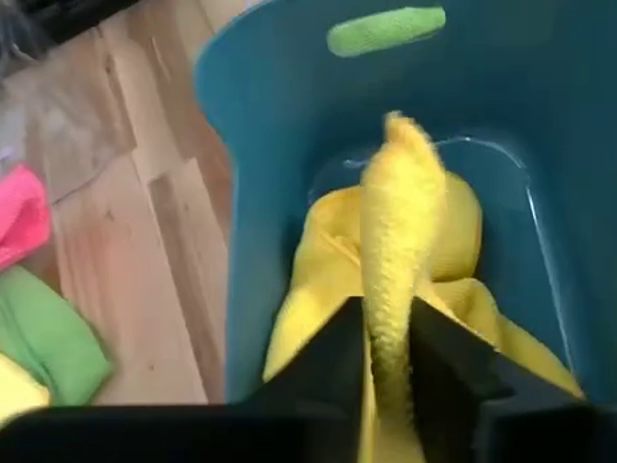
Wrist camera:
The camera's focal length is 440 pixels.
Would panning the wrist camera slightly right bring the teal tub at (539, 88) nearer the image centre?

yes

Suppose the green towel at (16, 318) and a cup placed at the exact middle of the image trade positions. Which way does the cup travel, right or left?

left

